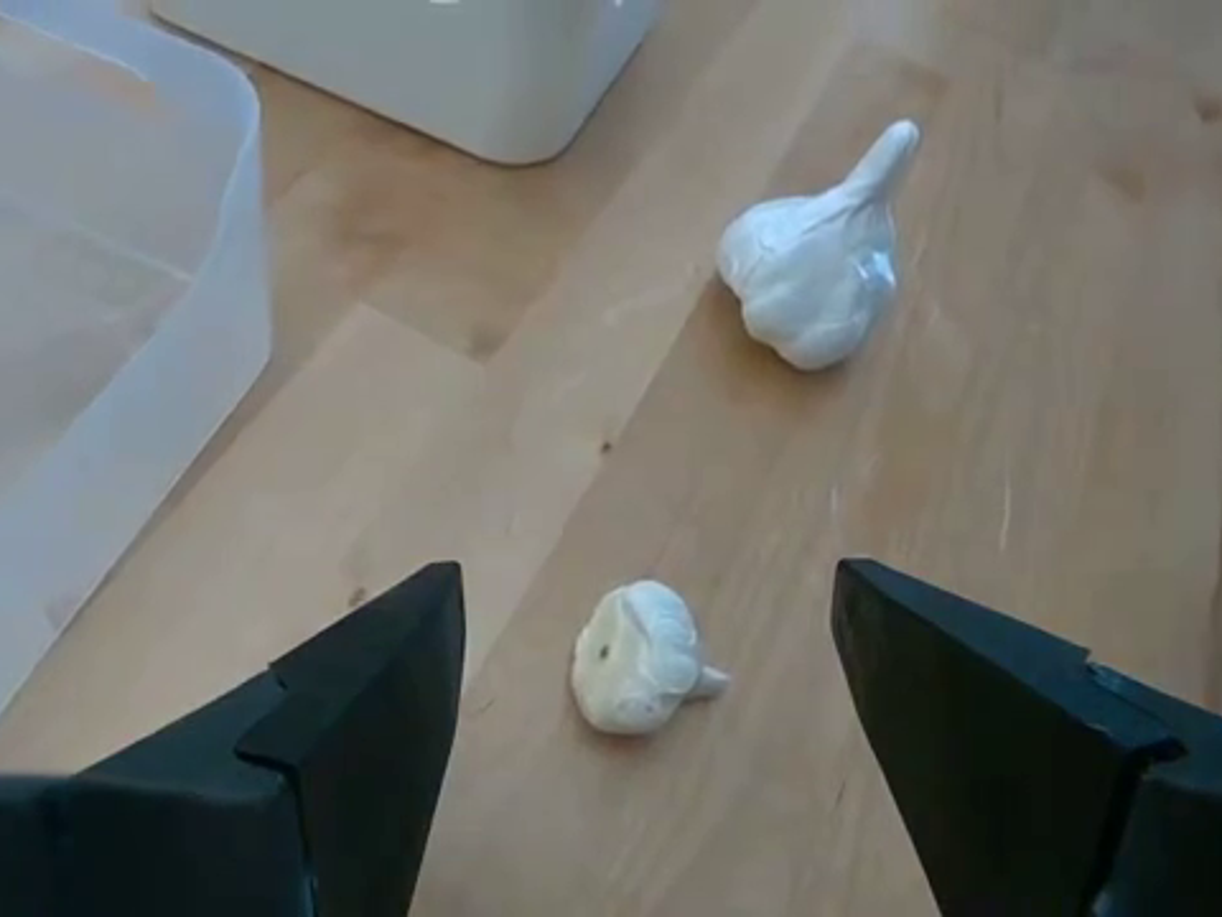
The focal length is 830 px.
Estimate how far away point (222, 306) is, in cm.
20.7
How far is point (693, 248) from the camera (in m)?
0.29
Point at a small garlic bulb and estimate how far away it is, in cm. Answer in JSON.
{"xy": [637, 655], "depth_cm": 19.3}
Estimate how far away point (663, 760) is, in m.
0.21
